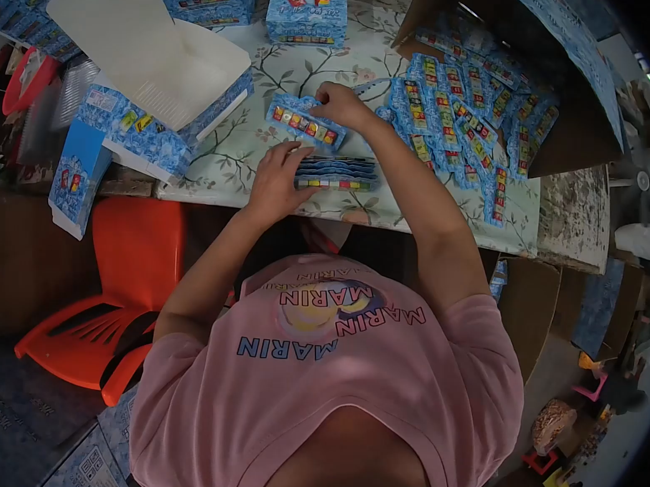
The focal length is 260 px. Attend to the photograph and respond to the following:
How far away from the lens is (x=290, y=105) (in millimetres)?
407

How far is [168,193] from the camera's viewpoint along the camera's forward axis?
1.363ft

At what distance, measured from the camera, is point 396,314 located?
0.24 metres

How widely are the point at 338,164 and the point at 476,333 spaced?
0.30 m

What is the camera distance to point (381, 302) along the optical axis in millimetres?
259

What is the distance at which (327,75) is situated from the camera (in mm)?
435

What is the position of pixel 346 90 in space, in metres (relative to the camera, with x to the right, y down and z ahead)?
(0.039, -0.242, 0.355)

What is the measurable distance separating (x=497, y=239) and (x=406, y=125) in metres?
0.32

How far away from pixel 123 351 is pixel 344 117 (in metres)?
0.59

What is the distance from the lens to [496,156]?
0.47 m

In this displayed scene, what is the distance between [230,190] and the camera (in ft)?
1.43

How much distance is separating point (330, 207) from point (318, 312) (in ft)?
0.76

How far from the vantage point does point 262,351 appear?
21.0 cm

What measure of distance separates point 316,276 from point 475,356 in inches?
9.29

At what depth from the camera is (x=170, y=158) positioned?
1.196ft

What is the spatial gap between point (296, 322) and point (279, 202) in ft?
0.61

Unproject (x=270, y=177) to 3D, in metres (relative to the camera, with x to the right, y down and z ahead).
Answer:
(-0.077, -0.095, 0.358)

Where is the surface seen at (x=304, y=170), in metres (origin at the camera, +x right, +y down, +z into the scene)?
(-0.031, -0.112, 0.383)
